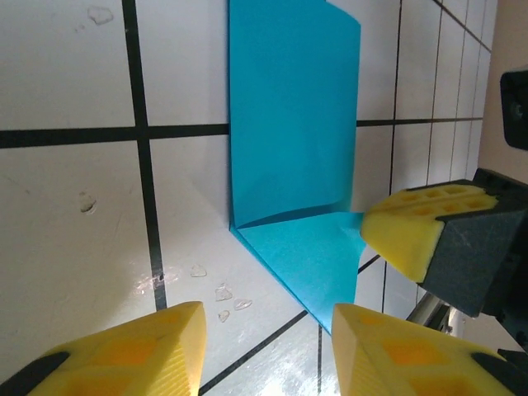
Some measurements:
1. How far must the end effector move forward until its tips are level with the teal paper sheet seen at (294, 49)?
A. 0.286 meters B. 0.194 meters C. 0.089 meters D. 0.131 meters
C
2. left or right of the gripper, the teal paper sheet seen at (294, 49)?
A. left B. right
B
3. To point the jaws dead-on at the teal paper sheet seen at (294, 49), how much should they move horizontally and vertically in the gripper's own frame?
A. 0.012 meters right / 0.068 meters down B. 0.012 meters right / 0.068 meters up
B
